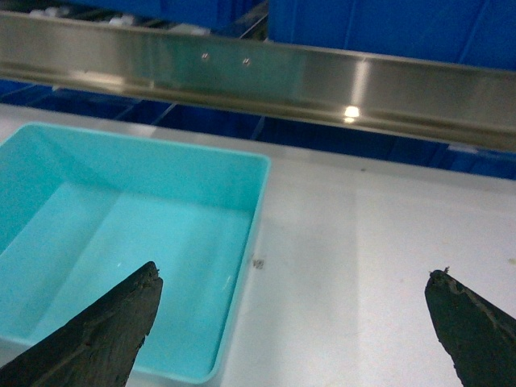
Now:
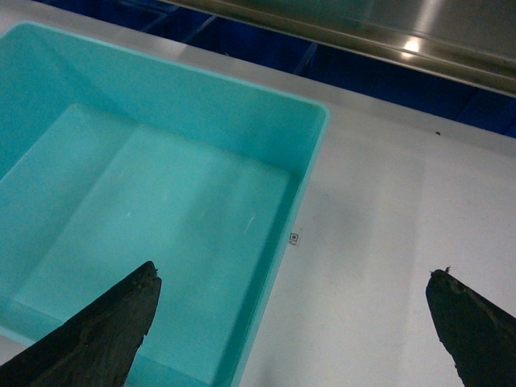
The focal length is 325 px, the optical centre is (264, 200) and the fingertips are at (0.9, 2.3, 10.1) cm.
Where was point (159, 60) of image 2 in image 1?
[136, 139]
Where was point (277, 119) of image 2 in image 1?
[233, 172]
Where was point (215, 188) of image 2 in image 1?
[191, 233]
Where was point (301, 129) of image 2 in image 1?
[252, 177]
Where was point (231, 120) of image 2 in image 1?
[197, 178]
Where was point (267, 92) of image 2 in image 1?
[223, 152]
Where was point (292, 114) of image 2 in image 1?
[243, 167]
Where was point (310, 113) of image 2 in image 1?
[256, 164]
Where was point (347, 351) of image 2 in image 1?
[313, 345]
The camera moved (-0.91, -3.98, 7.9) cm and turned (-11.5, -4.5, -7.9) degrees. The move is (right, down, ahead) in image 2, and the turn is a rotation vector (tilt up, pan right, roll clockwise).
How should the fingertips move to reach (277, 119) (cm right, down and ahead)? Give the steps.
In image 1: (233, 172)
Lens distortion: small
Corrected for the turn = (233, 172) rotated by (11.5, 4.5, 7.9) degrees = (267, 102)
Disparity in y = 102 − 119 = -17 px
Pixels from centre = 102 − 200 = -98 px
Depth = (focal length × move down − pixels from centre × move ahead) / disparity = (325 × (-3.98) − (-98) × 7.9) / (-17) = (-1293.5 − (-774.2)) / (-17) = -519.3 / (-17) = 30.5 cm
Right of the camera = (x − centre x) × depth / focal length = (277 − 264) × 30.5 / 325 = 1.2 cm
Down from the camera = (y − centre y) × depth / focal length = (119 − 200) × 30.5 / 325 = -7.6 cm
From the fingertips = (right, down, depth) − fingertips = (1.2, -7.6, 30.5) − (0.9, 2.3, 10.1) = (0.3, -9.9, 20.4) cm
Would the fingertips close on that exact spot? no
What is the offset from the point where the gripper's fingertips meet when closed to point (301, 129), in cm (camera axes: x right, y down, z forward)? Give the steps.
In image 1: (252, 177)
Lens distortion: small
Corrected for the turn = (252, 177) rotated by (11.5, 4.5, 7.9) degrees = (286, 110)
Disparity in y = 110 − 129 = -19 px
Pixels from centre = 110 − 200 = -90 px
Depth = (focal length × move down − pixels from centre × move ahead) / disparity = (325 × (-3.98) − (-90) × 7.9) / (-19) = (-1293.5 − (-711)) / (-19) = -582.5 / (-19) = 30.7 cm
Right of the camera = (x − centre x) × depth / focal length = (301 − 264) × 30.7 / 325 = 3.5 cm
Down from the camera = (y − centre y) × depth / focal length = (129 − 200) × 30.7 / 325 = -6.7 cm
From the fingertips = (right, down, depth) − fingertips = (3.5, -6.7, 30.7) − (0.9, 2.3, 10.1) = (2.6, -9.0, 20.6) cm
Would the fingertips close on that exact spot? no
